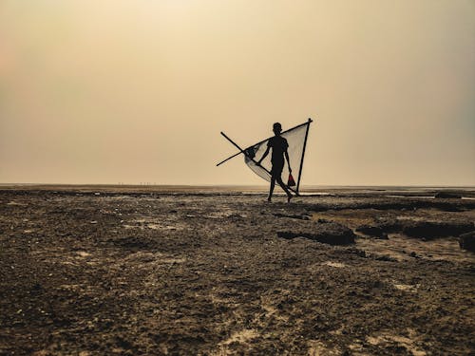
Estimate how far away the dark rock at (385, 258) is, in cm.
422.5
